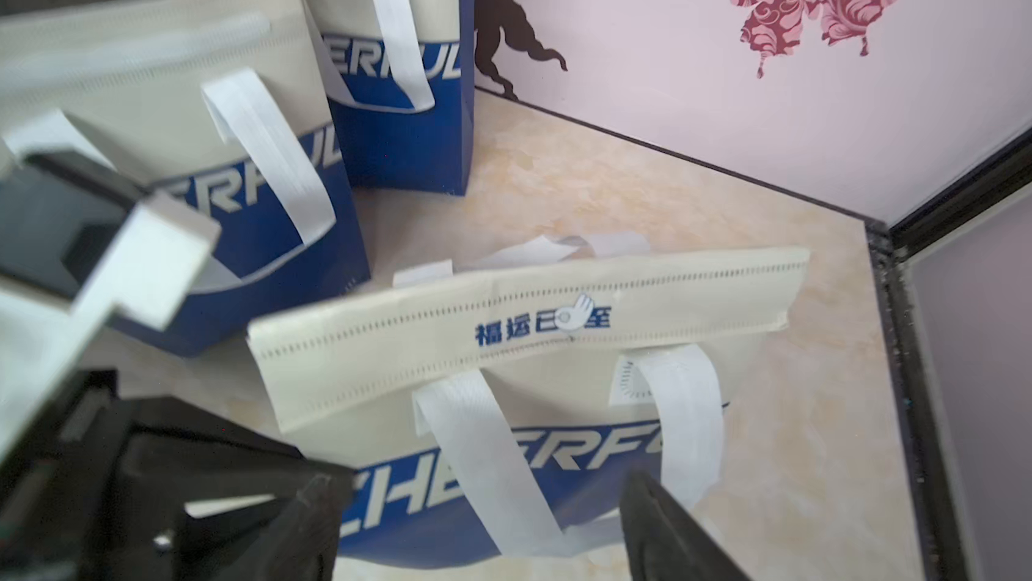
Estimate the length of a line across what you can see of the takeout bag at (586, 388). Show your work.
Real size ≈ 18.3 cm
Edge pixels: (309, 456), (758, 346)
Size in pixels = √((758 − 309)² + (456 − 346)²) = 462 px
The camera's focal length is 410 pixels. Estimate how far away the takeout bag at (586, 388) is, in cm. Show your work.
Distance from the camera = focal length × real size / size in pixels = 410 × 18.3 / 462 = 16.2 cm
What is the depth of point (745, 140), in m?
0.557
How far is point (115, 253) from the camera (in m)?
0.108
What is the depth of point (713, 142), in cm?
57.5
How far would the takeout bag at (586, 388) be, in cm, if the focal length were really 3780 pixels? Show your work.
Distance from the camera = focal length × real size / size in pixels = 3780 × 18.3 / 462 = 149.7 cm
